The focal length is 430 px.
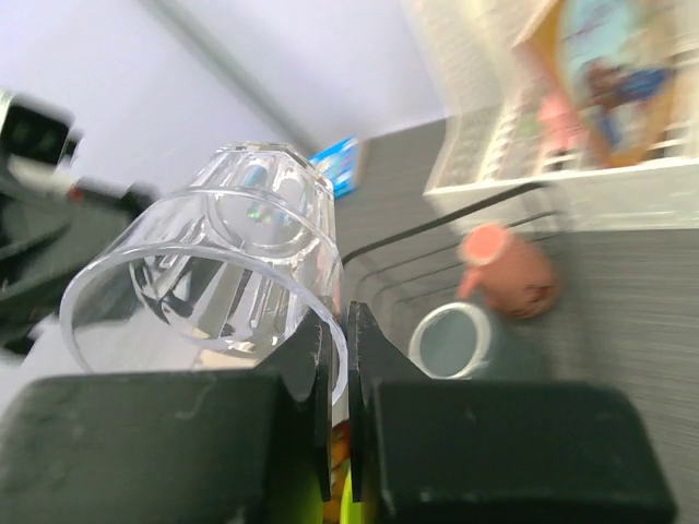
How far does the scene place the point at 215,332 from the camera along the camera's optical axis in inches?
6.44

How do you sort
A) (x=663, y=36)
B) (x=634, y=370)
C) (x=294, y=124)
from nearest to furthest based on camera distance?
(x=634, y=370) < (x=663, y=36) < (x=294, y=124)

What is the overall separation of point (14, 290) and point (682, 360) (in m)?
0.446

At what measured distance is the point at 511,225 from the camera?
49.1 centimetres

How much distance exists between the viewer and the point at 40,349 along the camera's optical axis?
25.76 inches

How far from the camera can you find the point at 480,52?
1.876 ft

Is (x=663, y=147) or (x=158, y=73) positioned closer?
(x=663, y=147)

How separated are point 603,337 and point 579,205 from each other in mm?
128

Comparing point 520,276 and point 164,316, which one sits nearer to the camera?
point 164,316

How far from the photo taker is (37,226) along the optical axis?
0.706ft

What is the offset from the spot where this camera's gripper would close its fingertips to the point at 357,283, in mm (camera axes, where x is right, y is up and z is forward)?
(12, -14, 488)

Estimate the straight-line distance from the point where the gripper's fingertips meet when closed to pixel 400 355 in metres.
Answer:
0.058

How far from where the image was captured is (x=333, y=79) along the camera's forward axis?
0.761 metres

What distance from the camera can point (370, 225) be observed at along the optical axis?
2.281 feet

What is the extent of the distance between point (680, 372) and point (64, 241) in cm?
42.9

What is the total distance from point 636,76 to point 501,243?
0.732 ft

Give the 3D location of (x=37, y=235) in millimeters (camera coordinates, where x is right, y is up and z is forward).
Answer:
(-158, 13, 214)

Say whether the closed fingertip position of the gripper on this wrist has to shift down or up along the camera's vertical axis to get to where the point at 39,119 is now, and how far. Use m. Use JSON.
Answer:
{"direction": "up", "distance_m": 0.115}

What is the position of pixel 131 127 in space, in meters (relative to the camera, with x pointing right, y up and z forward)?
(-0.379, 0.232, 0.732)

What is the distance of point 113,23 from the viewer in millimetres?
706

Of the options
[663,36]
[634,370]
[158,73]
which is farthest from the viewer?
[158,73]

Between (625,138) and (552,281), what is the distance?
16.6 centimetres

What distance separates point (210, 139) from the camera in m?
0.827

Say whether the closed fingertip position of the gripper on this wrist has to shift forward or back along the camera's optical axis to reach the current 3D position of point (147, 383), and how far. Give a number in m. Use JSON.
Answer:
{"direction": "back", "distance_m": 0.115}

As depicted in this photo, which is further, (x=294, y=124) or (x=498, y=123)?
(x=294, y=124)

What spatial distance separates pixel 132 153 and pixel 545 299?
69.0 cm

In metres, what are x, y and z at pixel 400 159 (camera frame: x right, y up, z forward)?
(0.085, 0.176, 0.743)
